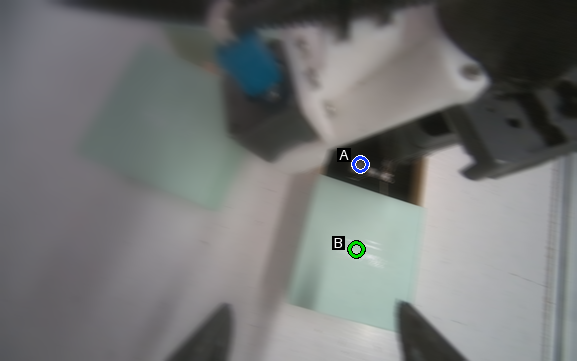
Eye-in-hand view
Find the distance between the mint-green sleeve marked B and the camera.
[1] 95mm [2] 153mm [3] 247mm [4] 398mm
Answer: 2
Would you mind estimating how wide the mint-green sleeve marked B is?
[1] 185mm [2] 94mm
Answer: 2
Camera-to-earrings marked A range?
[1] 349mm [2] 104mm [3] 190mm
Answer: 3
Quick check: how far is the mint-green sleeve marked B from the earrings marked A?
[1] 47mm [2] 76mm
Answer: 2
